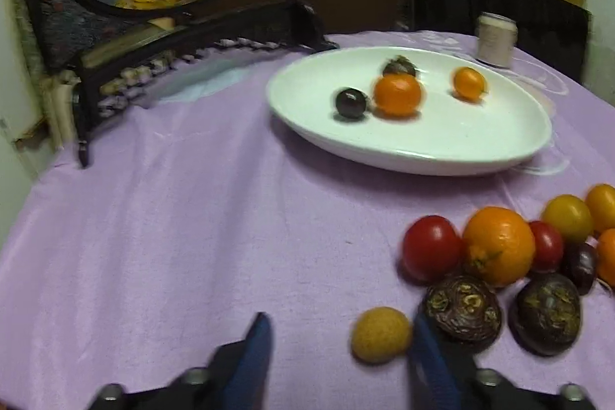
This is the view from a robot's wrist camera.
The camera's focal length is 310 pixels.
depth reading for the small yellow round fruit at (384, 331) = 11.6 cm
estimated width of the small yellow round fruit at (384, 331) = 2.5 cm
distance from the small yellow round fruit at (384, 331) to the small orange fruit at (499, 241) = 6.7 cm
